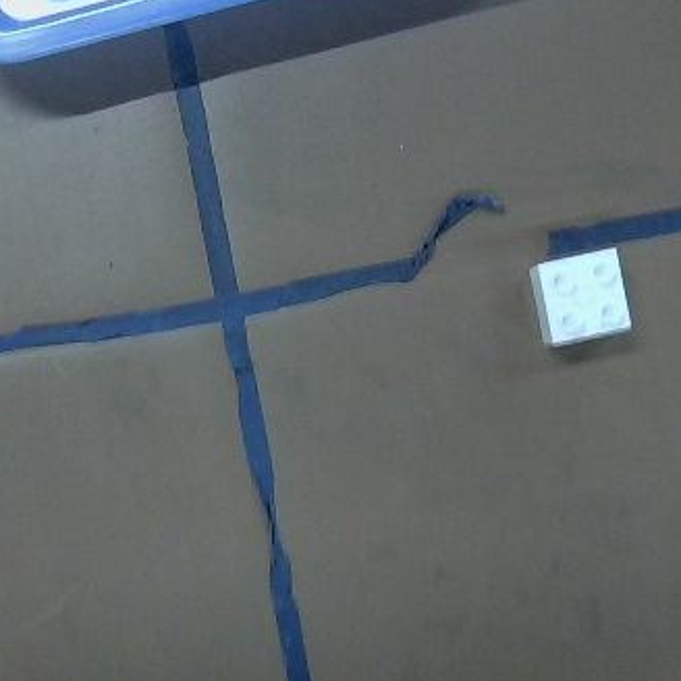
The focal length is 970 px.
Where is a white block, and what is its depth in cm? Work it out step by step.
Pixel: (580, 287)
Opposite edges: (538, 306), (623, 289)
Apparent span = sqrt((623 - 538)^2 + (306 - 289)^2) = 87 px
True span ≈ 3.4 cm
Distance from the camera = focal length * true span / apparent span = 970 * 3.4 / 87 = 37.9 cm
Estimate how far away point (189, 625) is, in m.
0.403
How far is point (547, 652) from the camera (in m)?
0.402
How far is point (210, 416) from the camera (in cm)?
40.1
